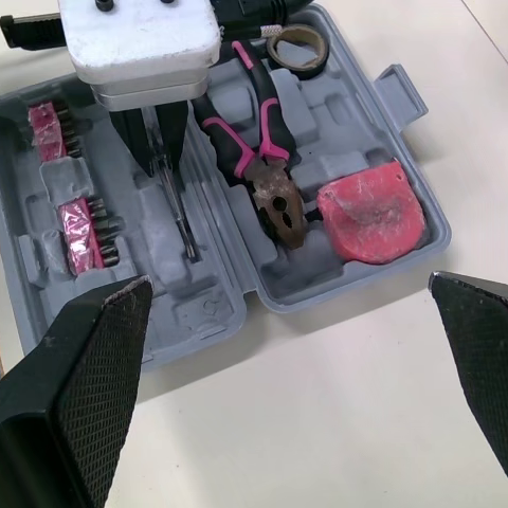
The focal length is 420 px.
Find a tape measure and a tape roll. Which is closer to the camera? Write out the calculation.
Tape measure: at (373, 212), depth ≈ 24.1 cm
Tape roll: at (300, 48), depth ≈ 29.3 cm
Compare the depths: 24.1 < 29.3
Answer: tape measure
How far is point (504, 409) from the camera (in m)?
0.074
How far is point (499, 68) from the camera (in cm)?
29.6
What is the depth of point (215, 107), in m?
0.276
